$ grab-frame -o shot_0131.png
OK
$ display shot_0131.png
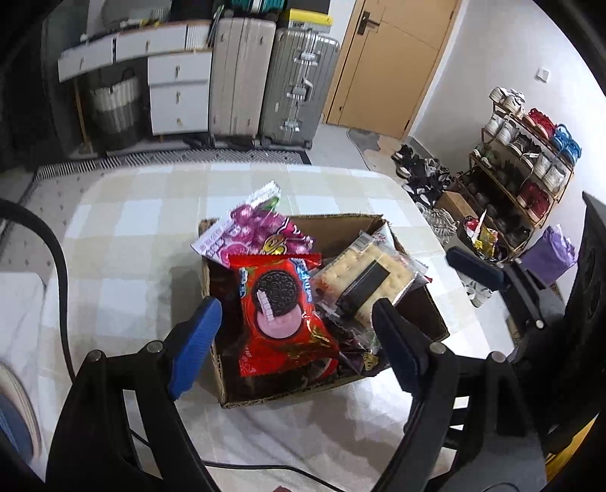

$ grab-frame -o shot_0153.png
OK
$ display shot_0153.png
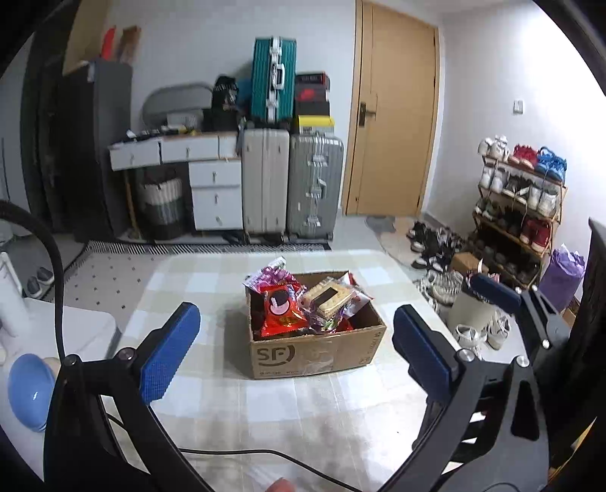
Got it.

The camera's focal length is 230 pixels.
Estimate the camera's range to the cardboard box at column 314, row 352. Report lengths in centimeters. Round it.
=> 33 cm
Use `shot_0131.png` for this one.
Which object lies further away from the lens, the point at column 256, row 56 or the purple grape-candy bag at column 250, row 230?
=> the point at column 256, row 56
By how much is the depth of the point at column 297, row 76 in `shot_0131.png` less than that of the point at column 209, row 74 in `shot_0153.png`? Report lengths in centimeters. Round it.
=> 44 cm
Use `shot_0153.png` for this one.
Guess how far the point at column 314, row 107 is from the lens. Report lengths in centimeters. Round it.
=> 163 cm
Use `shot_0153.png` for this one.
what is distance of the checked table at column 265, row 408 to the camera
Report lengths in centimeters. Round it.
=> 29 cm
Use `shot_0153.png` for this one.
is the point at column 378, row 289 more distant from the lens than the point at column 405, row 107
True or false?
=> false
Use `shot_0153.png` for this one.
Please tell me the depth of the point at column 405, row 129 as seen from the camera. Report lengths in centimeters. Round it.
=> 208 cm
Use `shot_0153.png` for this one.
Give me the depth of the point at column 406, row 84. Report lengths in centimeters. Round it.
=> 185 cm
